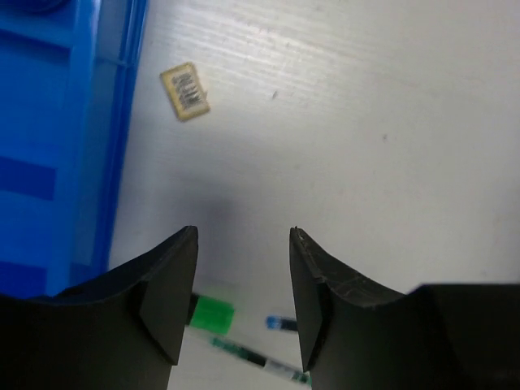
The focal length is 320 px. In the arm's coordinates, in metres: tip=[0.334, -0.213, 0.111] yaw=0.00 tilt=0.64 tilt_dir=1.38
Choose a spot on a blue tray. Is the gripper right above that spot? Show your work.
Blue tray: at (44, 115)
Spot straight below the gripper: (230, 187)
Error right in the picture ≈ -0.126 m
Error up in the picture ≈ 0.054 m
Picture right, in the arm's axes = (cos(yaw), sin(yaw)) = (cos(0.00), sin(0.00)) = (1.000, 0.000)
Picture up, in the arm's axes = (-sin(yaw), cos(yaw)) = (0.000, 1.000)
Move = error right × picture right + error up × picture up = -0.126 × (1.000, 0.000) + 0.054 × (0.000, 1.000) = (-0.126, 0.054) m
Goal = tip + move = (0.334, -0.213) + (-0.126, 0.054) = (0.208, -0.159) m
Distance to move = √((-0.126)² + 0.054²) = 0.137 m
Lined up (within 0.02 m)? 0.137 ≥ 0.02, so no
